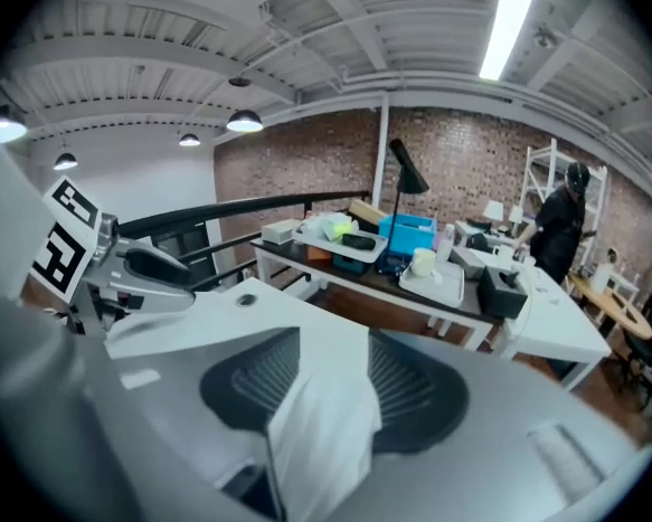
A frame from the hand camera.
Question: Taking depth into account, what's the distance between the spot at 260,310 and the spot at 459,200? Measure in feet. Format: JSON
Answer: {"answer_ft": 8.9}

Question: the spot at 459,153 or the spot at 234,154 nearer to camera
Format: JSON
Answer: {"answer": "spot at 459,153"}

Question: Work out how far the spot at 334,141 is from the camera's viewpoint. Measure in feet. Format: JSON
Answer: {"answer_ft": 8.4}

